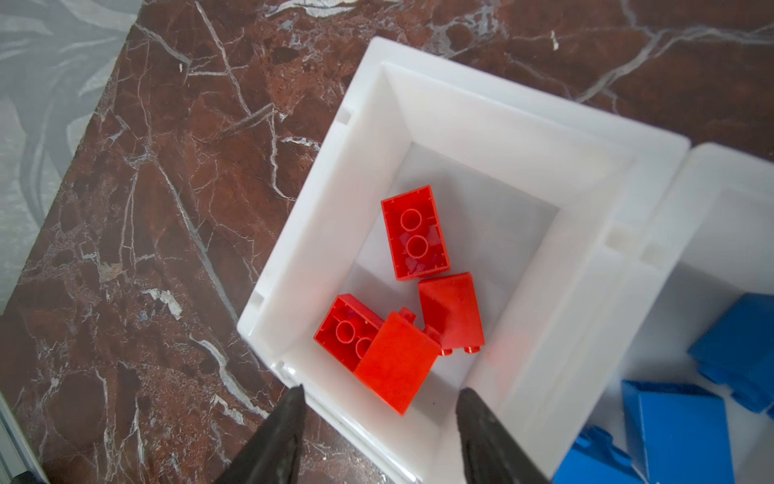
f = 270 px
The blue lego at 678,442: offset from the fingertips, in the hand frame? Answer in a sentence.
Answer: The fingertips will meet the blue lego at 678,442 after a gripper-frame move of 13.7 cm right, 4.5 cm down and 1.2 cm forward.
